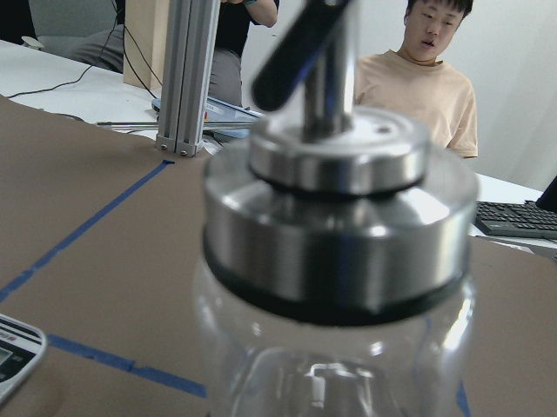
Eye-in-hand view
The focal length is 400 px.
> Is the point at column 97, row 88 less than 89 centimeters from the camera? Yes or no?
No
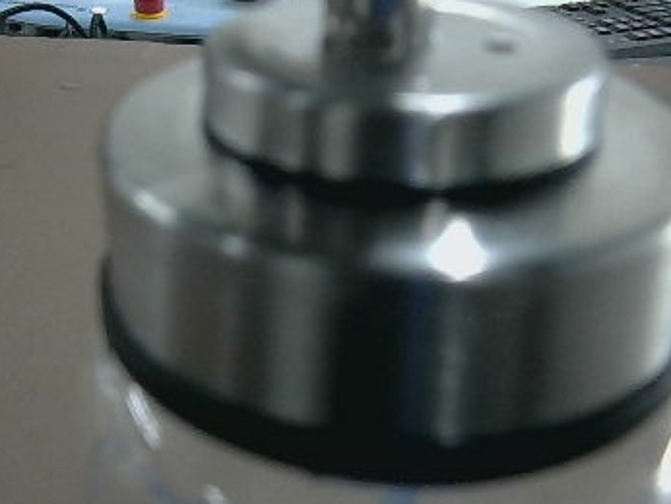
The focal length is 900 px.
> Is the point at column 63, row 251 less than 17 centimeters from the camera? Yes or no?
No
